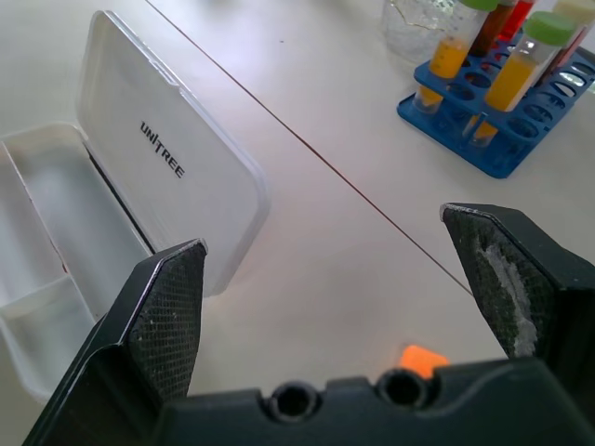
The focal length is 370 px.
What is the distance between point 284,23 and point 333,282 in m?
0.362

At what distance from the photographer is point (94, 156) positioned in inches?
10.20

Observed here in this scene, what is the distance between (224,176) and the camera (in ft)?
0.607

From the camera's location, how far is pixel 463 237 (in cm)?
9.2

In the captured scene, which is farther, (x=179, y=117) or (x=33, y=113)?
(x=33, y=113)

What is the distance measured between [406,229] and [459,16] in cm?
19.3

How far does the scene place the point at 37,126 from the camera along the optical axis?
27.1 cm

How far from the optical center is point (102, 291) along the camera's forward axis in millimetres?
215

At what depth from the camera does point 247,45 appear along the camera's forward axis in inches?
16.44

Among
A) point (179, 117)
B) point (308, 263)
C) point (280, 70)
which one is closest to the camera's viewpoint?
point (179, 117)

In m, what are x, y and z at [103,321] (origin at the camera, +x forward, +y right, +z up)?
(0.065, -0.034, -0.018)

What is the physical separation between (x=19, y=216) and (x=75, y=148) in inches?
2.73

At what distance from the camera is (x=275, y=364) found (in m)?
0.215

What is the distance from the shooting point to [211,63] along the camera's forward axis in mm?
382

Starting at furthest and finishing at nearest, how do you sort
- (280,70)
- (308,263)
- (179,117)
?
1. (280,70)
2. (308,263)
3. (179,117)

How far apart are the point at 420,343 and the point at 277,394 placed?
22.0cm

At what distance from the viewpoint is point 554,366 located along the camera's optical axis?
0.197 ft

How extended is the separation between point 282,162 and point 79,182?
0.513 ft

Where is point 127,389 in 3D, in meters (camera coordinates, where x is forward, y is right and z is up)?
(0.063, -0.029, -0.029)

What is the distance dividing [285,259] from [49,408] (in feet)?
0.684

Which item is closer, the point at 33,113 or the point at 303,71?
the point at 33,113

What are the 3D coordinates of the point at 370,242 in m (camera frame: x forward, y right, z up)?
(0.287, 0.061, -0.015)

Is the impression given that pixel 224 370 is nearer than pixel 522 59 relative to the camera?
Yes
